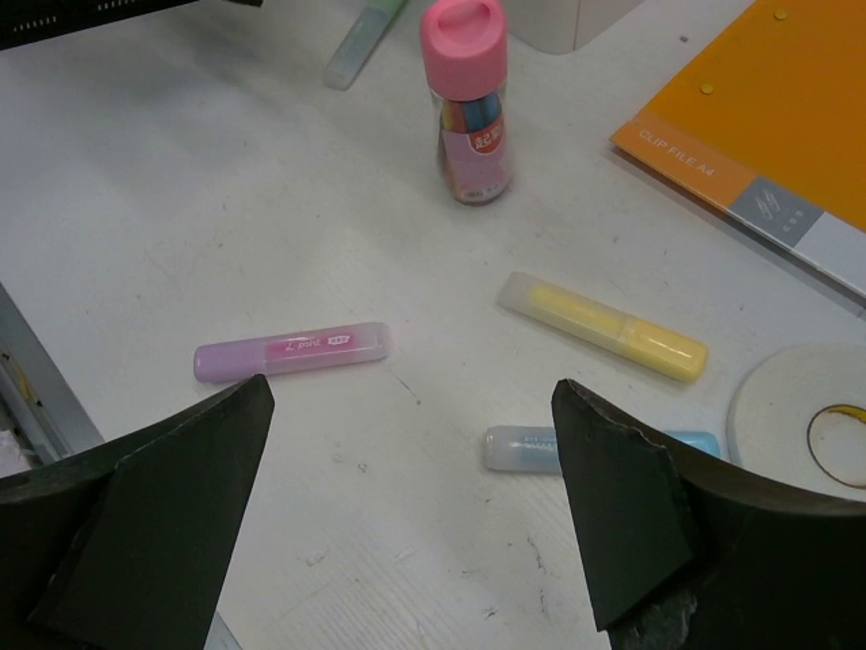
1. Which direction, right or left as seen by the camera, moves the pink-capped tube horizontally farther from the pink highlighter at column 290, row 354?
right
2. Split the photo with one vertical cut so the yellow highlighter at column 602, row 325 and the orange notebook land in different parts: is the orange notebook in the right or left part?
right
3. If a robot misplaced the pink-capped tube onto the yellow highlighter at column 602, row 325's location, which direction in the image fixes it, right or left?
left
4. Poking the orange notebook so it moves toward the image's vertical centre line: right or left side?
right
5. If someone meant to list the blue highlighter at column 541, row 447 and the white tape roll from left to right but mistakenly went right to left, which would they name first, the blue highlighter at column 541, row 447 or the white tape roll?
the white tape roll
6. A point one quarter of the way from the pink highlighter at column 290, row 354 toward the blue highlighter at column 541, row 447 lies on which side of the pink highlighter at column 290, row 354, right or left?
right
